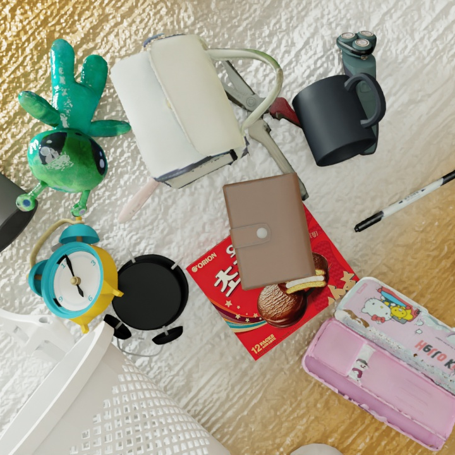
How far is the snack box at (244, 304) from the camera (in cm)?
67.9
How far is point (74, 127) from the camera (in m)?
0.603
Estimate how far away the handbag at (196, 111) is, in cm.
63.2
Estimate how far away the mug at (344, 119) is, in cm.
63.5
